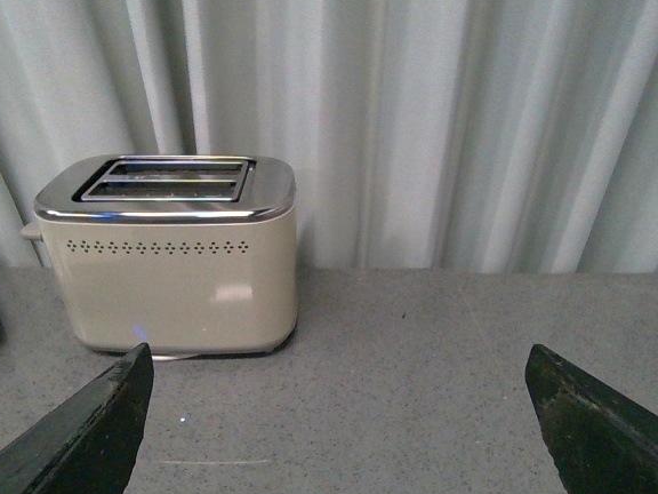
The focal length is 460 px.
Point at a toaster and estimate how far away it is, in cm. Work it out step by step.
Position in the image: (171, 248)
Opposite edges: (49, 255), (295, 255)
Apparent span = 295 - 49 = 246 px
Actual span: about 23.7 cm
Distance from the camera = focal length * actual span / apparent span = 460 * 23.7 / 246 = 44.3 cm
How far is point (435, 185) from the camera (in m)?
0.595
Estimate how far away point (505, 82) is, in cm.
55.5
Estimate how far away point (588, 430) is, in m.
0.081
